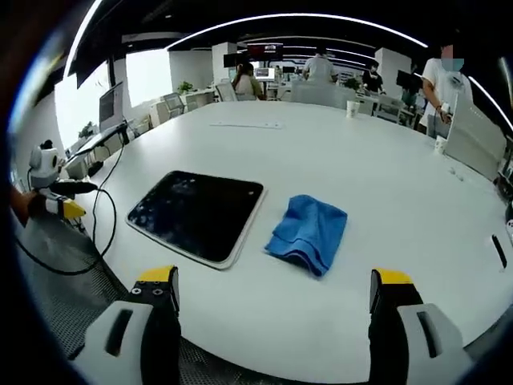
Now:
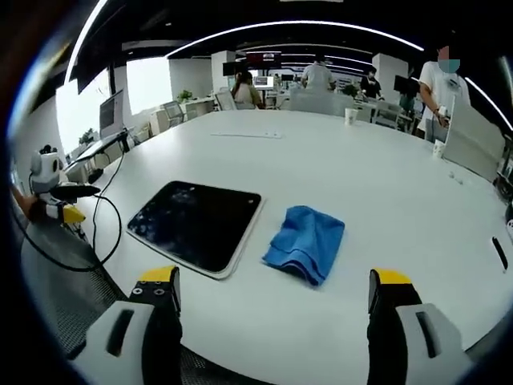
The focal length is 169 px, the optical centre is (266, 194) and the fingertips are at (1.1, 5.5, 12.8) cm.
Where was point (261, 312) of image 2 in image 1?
[263, 303]
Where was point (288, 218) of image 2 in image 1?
[290, 208]
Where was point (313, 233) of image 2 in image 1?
[316, 223]
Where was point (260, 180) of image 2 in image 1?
[261, 170]
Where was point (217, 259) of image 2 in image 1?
[218, 249]
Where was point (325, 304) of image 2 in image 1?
[327, 296]
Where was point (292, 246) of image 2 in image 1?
[295, 236]
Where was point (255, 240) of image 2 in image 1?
[257, 229]
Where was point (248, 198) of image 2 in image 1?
[249, 189]
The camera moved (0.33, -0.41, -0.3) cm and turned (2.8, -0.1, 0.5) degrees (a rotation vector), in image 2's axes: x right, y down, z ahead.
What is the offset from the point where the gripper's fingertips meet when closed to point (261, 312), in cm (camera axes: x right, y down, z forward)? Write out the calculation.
Same point in image 1: (263, 303)
Lens distortion: too large to triangulate
Estimated depth: about 14.4 cm
Right of the camera: about -0.5 cm
Down from the camera: about 12.2 cm
From the fingertips = (right, down, depth) - fingertips = (-0.5, 12.2, 14.4) - (1.1, 5.5, 12.8) = (-1.6, 6.7, 1.6) cm
Between the fingers? no
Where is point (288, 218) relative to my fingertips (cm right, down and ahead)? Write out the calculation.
Same point in image 1: (290, 208)
Lens distortion: small
Corrected for the turn = (290, 208) rotated by (-2.8, 0.1, -0.5) degrees = (291, 216)
Disparity in x = 291 - 288 = 3 px, too small to triangulate
Estimated depth: about 22.9 cm
Right of the camera = (x - centre x) * depth / focal length = (288 - 266) * 22.9 / 169 = 3.0 cm
Down from the camera = (y - centre y) * depth / focal length = (218 - 194) * 22.9 / 169 = 3.3 cm
From the fingertips = (right, down, depth) - fingertips = (3.0, 3.3, 22.9) - (1.1, 5.5, 12.8) = (1.9, -2.2, 10.1) cm
Between the fingers? no
